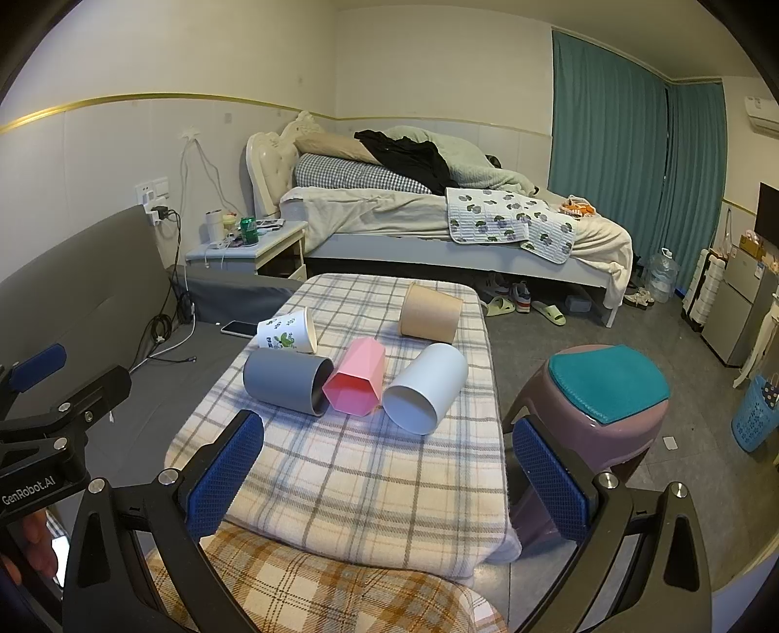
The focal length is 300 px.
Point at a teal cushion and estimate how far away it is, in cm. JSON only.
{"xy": [615, 383], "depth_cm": 45.2}
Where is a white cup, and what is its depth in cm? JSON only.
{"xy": [293, 330], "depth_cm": 41.8}
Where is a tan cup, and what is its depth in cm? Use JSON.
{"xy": [428, 313], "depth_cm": 45.1}
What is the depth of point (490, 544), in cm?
21.4
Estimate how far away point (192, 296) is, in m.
0.869
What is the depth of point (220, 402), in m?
0.357
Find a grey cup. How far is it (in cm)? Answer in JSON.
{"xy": [285, 379], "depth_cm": 32.4}
